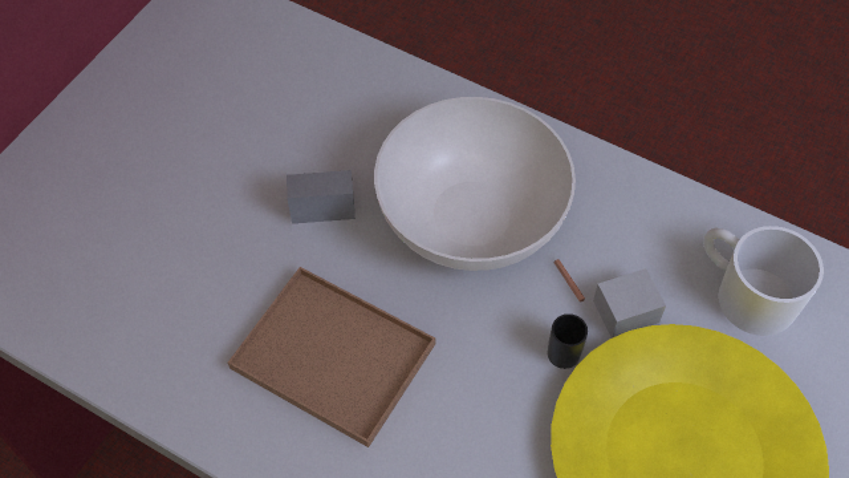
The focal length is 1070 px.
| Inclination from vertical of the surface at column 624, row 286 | 90 deg |
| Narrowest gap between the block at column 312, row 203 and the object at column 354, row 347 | 0.06 meters |
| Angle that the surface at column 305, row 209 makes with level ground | 90 deg |
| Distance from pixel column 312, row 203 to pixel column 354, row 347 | 0.15 meters |
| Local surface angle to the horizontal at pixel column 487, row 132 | 57 deg |
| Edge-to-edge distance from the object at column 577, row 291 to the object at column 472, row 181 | 0.03 meters |
